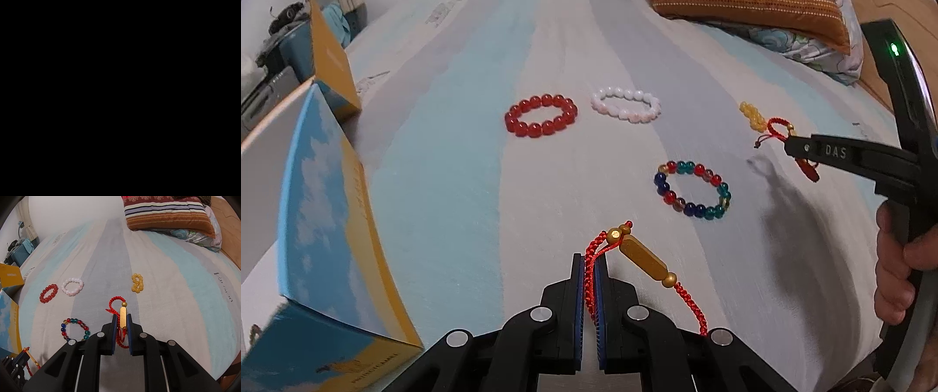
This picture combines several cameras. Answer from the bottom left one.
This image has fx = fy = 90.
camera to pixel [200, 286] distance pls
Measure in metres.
0.200 metres or so.

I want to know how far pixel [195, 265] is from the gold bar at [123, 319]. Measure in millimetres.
Estimated: 338 millimetres.

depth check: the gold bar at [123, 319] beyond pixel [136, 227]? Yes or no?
No

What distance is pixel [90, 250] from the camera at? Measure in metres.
It's about 0.387 metres away.

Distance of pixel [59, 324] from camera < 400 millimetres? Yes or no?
Yes

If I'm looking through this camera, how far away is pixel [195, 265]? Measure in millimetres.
Pixel [195, 265] sits about 260 millimetres away.

